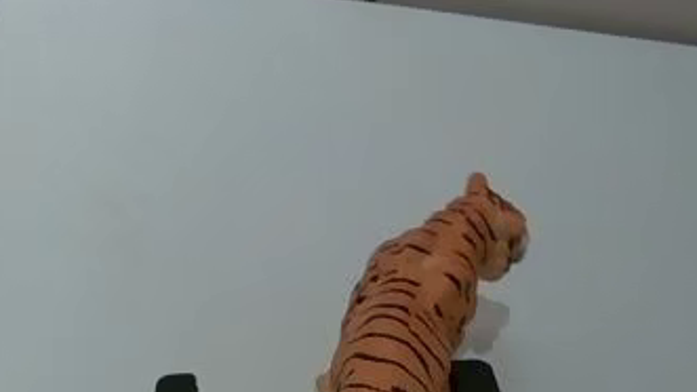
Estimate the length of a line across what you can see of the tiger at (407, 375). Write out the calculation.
True size ≈ 2.4 cm
Edge pixels: (337, 349), (448, 391)
Apparent size = sqrt((448 - 337)^2 + (391 - 349)^2) = 119 px
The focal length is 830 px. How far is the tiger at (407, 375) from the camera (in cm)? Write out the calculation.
Distance = focal length * true size / apparent size = 830 * 2.4 / 119 = 16.7 cm
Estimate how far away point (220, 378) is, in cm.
22.4
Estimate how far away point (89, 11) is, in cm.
30.6
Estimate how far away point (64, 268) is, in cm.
23.7
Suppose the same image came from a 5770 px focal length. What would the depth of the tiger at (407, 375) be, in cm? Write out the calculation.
Distance = focal length * true size / apparent size = 5770 * 2.4 / 119 = 116.4 cm
